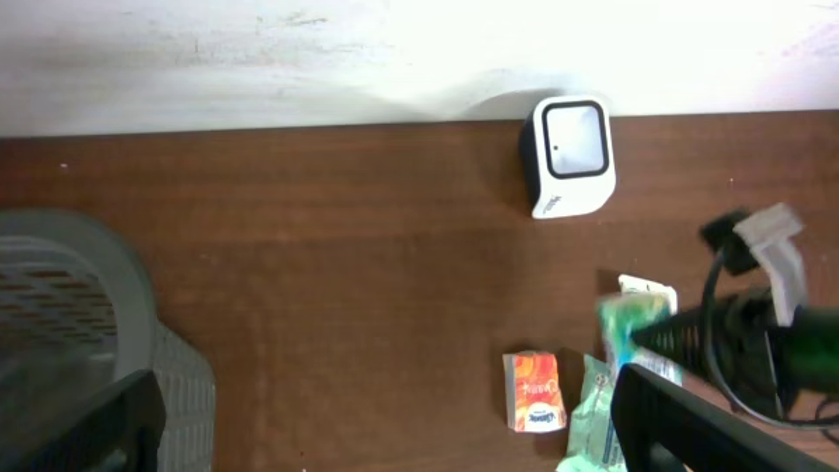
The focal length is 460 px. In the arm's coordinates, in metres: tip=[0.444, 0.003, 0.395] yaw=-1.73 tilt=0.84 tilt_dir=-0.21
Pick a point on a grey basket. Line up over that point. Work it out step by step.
Grey basket: pixel (45, 281)
Where the gripper would land: (365, 407)
Error right in the picture ≈ -0.203 m
Error up in the picture ≈ 0.068 m
Picture right, in the arm's axes = (cos(yaw), sin(yaw)) = (cos(-1.73), sin(-1.73)) = (-0.159, -0.987)
Picture up, in the arm's axes = (-sin(yaw), cos(yaw)) = (0.987, -0.159)
Move = error right × picture right + error up × picture up = -0.203 × (-0.159, -0.987) + 0.068 × (0.987, -0.159) = (0.099, 0.190) m
New position = tip + move = (0.444, 0.003) + (0.099, 0.190) = (0.543, 0.193) m
Length of the move = √(0.099² + 0.190²) = 0.214 m
Lined up before the move (within 0.02 m)? 0.214 ≥ 0.02, so no
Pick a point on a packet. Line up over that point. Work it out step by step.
Packet: pixel (535, 406)
Where the gripper would land: (365, 407)
Error right in the picture ≈ 0.171 m
Error up in the picture ≈ 0.002 m
Picture right, in the arm's axes = (cos(yaw), sin(yaw)) = (cos(-1.73), sin(-1.73)) = (-0.159, -0.987)
Picture up, in the arm's axes = (-sin(yaw), cos(yaw)) = (0.987, -0.159)
Move = error right × picture right + error up × picture up = 0.171 × (-0.159, -0.987) + 0.002 × (0.987, -0.159) = (-0.025, -0.169) m
New position = tip + move = (0.444, 0.003) + (-0.025, -0.169) = (0.419, -0.166) m
Length of the move = √((-0.025)² + (-0.169)²) = 0.171 m
Lined up before the move (within 0.02 m)? 0.171 ≥ 0.02, so no
